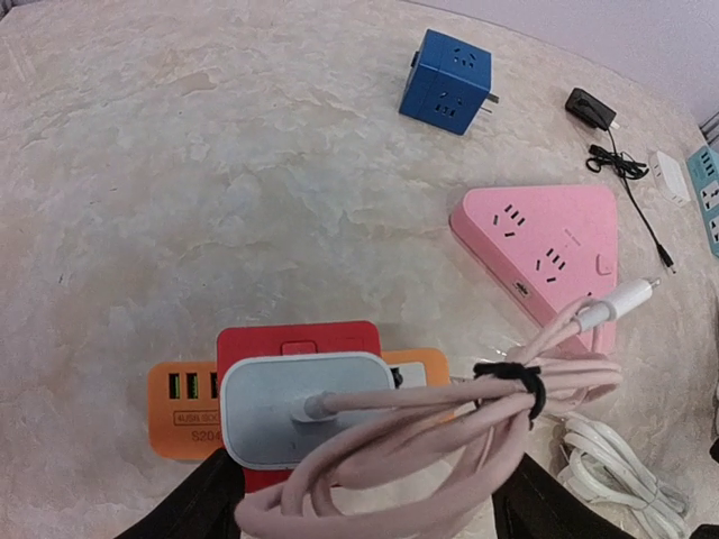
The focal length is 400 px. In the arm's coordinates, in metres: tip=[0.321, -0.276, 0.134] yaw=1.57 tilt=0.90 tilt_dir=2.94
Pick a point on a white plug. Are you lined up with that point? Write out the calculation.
White plug: at (281, 410)
Spot straight below the gripper: (365, 466)
Error right in the picture ≈ -0.022 m
Error up in the picture ≈ 0.014 m
Picture right, in the arm's axes = (cos(yaw), sin(yaw)) = (cos(1.57), sin(1.57)) = (0.001, 1.000)
Picture up, in the arm's axes = (-sin(yaw), cos(yaw)) = (-1.000, 0.001)
Move = error right × picture right + error up × picture up = -0.022 × (0.001, 1.000) + 0.014 × (-1.000, 0.001) = (-0.014, -0.022) m
Goal = tip + move = (0.321, -0.276) + (-0.014, -0.022) = (0.307, -0.298) m
Distance to move = √((-0.014)² + (-0.022)²) = 0.026 m
Lined up (within 0.02 m)? 0.026 ≥ 0.02, so no
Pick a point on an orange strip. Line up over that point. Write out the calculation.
Orange strip: at (180, 410)
Spot straight below the gripper: (365, 466)
Error right in the picture ≈ -0.069 m
Error up in the picture ≈ 0.017 m
Picture right, in the arm's axes = (cos(yaw), sin(yaw)) = (cos(1.57), sin(1.57)) = (0.001, 1.000)
Picture up, in the arm's axes = (-sin(yaw), cos(yaw)) = (-1.000, 0.001)
Move = error right × picture right + error up × picture up = -0.069 × (0.001, 1.000) + 0.017 × (-1.000, 0.001) = (-0.017, -0.069) m
Goal = tip + move = (0.321, -0.276) + (-0.017, -0.069) = (0.304, -0.345) m
Distance to move = √((-0.017)² + (-0.069)²) = 0.071 m
Lined up to begin with (within 0.02 m)? 0.071 ≥ 0.02, so no
